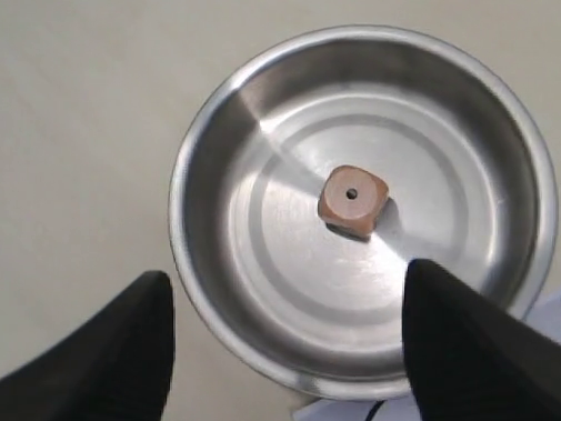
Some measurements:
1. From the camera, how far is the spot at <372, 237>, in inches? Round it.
I'd say 12 inches.
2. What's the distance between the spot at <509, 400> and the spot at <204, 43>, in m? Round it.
They're about 0.31 meters apart.
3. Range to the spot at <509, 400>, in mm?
It's 72 millimeters away.
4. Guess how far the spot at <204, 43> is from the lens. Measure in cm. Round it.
34 centimeters.
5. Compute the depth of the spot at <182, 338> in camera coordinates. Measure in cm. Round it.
The camera is 30 centimeters from the spot at <182, 338>.
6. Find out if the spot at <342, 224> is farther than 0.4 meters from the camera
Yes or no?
No
